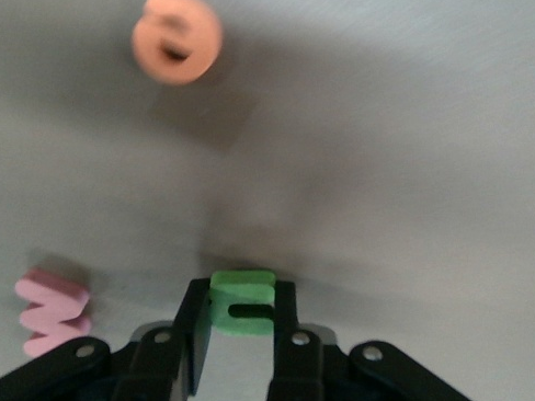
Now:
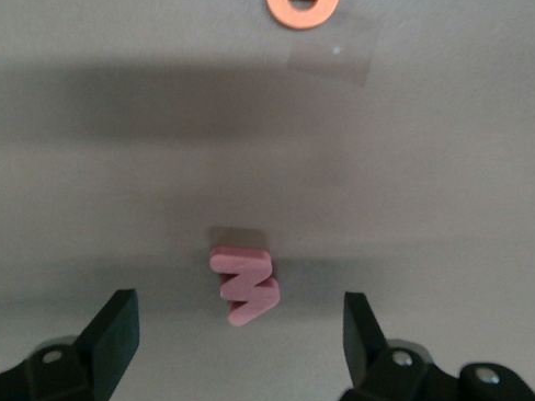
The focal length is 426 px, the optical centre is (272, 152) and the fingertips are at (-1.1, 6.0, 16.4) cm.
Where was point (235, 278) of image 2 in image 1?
[39, 308]
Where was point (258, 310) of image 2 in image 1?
[57, 347]
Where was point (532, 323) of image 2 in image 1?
out of view
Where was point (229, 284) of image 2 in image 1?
[31, 313]
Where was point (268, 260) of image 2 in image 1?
[82, 299]
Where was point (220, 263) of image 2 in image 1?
[27, 288]
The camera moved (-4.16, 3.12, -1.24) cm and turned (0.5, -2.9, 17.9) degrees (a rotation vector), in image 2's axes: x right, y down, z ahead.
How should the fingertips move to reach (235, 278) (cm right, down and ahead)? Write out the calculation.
Same point in image 1: (39, 308)
Lens distortion: small
Corrected for the turn = (39, 308) rotated by (-0.5, 2.9, -17.9) degrees = (123, 368)
Parallax in x = 123 - 235 = -112 px
Pixels from centre = 123 - 272 = -149 px
Depth = (focal length * move right - pixels from centre * move ahead) / parallax = (426 * (-4.16) - (-149) * (-1.24)) / (-112) = (-1772.16 - 184.76) / (-112) = -1956.92 / (-112) = 17.5 cm
Right of the camera = (x - centre x) * depth / focal length = (235 - 272) * 17.5 / 426 = -1.5 cm
Down from the camera = (y - centre y) * depth / focal length = (278 - 152) * 17.5 / 426 = 5.2 cm
Offset = (right, down, depth) - fingertips = (-1.5, 5.2, 17.5) - (-1.1, 6.0, 16.4) = (-0.4, -0.8, 1.1) cm
If I closed now, would that point be between the fingertips? maybe
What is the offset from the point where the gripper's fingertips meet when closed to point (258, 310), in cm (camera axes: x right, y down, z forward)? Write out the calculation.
Same point in image 1: (57, 347)
Lens distortion: small
Corrected for the turn = (57, 347) rotated by (-0.5, 2.9, -17.9) degrees = (151, 400)
Parallax in x = 151 - 258 = -107 px
Pixels from centre = 151 - 272 = -121 px
Depth = (focal length * move right - pixels from centre * move ahead) / parallax = (426 * (-4.16) - (-121) * (-1.24)) / (-107) = (-1772.16 - 150.04) / (-107) = -1922.2 / (-107) = 18.0 cm
Right of the camera = (x - centre x) * depth / focal length = (258 - 272) * 18.0 / 426 = -0.6 cm
Down from the camera = (y - centre y) * depth / focal length = (310 - 152) * 18.0 / 426 = 6.7 cm
Offset = (right, down, depth) - fingertips = (-0.6, 6.7, 18.0) - (-1.1, 6.0, 16.4) = (0.5, 0.7, 1.6) cm
If I closed now, would that point be between the fingertips? maybe
